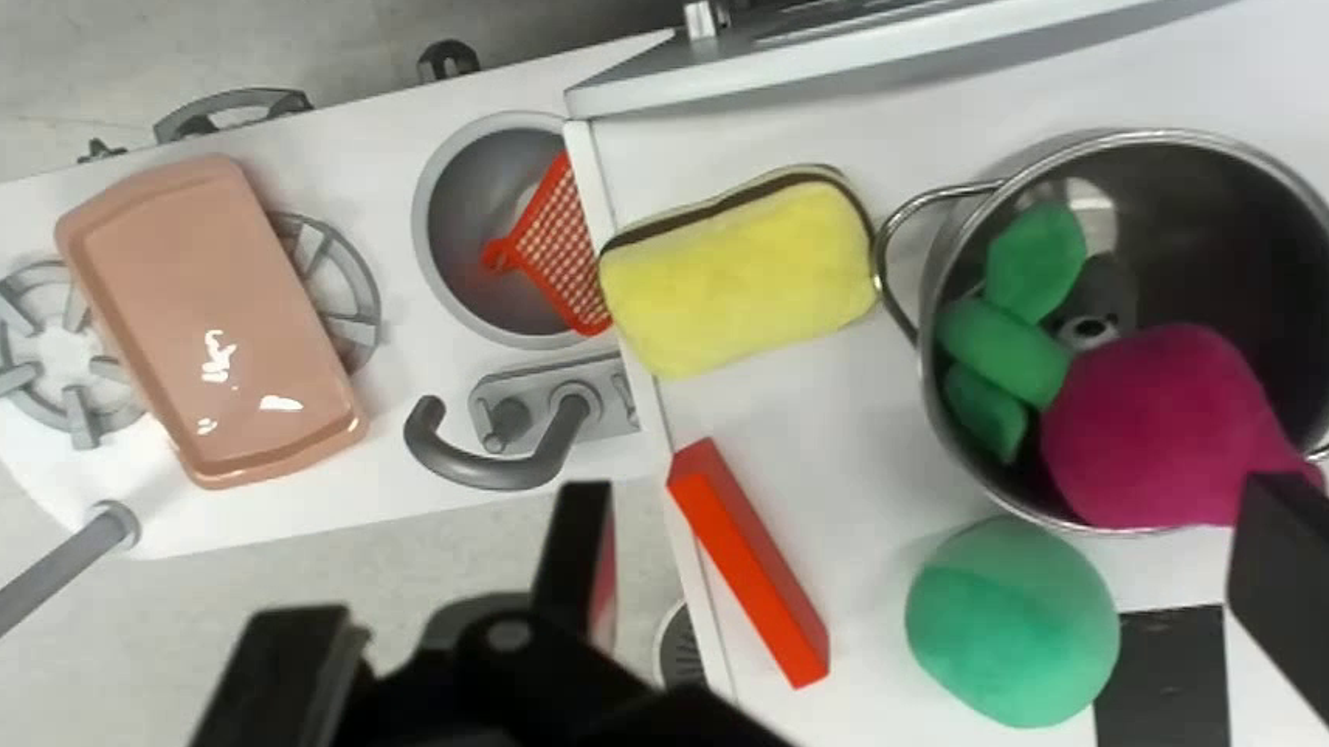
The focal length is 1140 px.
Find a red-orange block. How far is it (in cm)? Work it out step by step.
Location: (749, 561)
Edge pixels: (681, 451), (821, 679)
Span in the image = sqrt((821 - 681)**2 + (679 - 451)**2) = 268 px
Real span ~ 9.4 cm
Distance = focal length * real span / span in the image = 1140 * 9.4 / 268 = 40.0 cm
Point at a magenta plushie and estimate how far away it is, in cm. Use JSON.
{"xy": [1152, 422], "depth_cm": 30.7}
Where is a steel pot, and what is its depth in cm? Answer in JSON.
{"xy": [1238, 231], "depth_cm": 32.9}
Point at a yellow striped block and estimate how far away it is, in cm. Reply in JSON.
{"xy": [749, 276], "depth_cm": 33.2}
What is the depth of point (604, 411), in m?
0.810
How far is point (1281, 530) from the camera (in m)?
0.148
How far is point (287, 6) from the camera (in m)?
1.179
